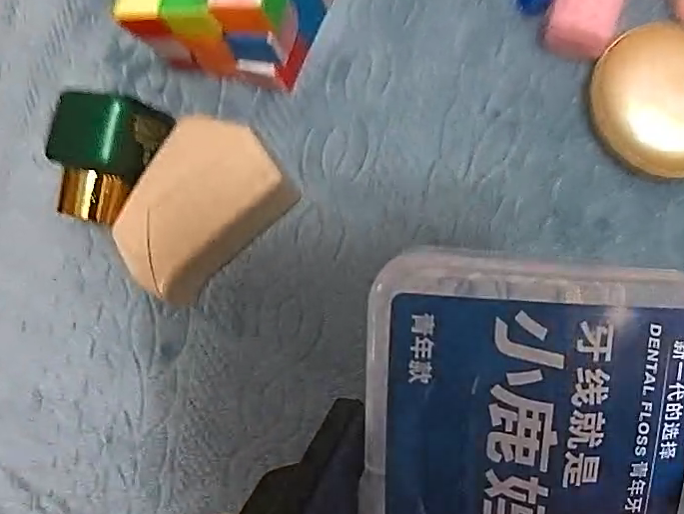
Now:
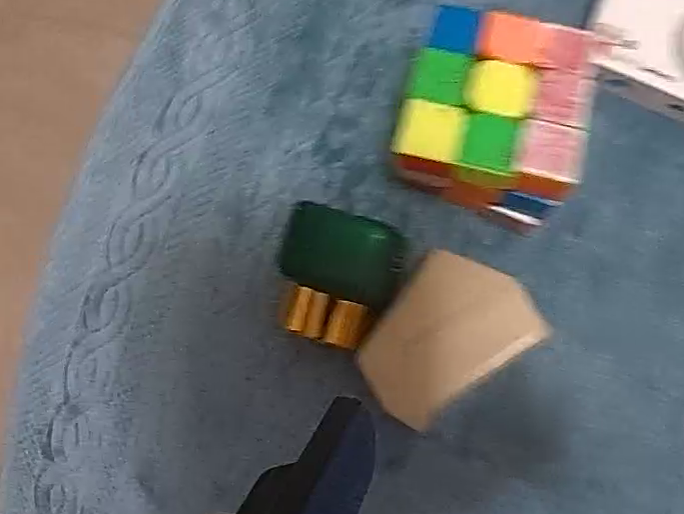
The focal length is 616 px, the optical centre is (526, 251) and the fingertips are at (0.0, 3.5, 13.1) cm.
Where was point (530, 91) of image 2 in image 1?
out of view
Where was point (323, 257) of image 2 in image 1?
[75, 134]
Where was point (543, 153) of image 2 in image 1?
out of view
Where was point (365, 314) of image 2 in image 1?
[121, 188]
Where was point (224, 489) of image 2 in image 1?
[42, 397]
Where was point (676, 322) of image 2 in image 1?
[462, 165]
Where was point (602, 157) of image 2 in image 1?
[368, 5]
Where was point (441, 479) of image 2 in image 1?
[218, 362]
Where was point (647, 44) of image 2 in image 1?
out of view
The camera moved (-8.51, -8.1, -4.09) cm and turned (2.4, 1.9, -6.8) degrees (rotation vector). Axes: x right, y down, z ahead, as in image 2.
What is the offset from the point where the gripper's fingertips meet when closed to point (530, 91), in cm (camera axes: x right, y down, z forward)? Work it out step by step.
Match in image 1: out of view, so can't triangulate
Depth by eye ≈ 18.6 cm
Right of the camera = (x - centre x) × depth / focal length = (530 - 526) × 18.6 / 616 = 0.1 cm
Down from the camera = (y - centre y) × depth / focal length = (91 - 251) × 18.6 / 616 = -4.8 cm
Offset = (right, down, depth) - fingertips = (0.1, -4.8, 18.6) - (0.0, 3.5, 13.1) = (0.1, -8.3, 5.5) cm
Between the fingers? no
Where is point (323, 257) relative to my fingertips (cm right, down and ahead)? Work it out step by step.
Match in image 1: (75, 134)
Lens distortion: too large to triangulate
Depth by eye ≈ 18.8 cm
Right of the camera ≈ -6.5 cm
Down from the camera ≈ 0.2 cm
Offset = (right, down, depth) - fingertips = (-6.5, 0.2, 18.8) - (0.0, 3.5, 13.1) = (-6.5, -3.3, 5.7) cm
Between the fingers? no
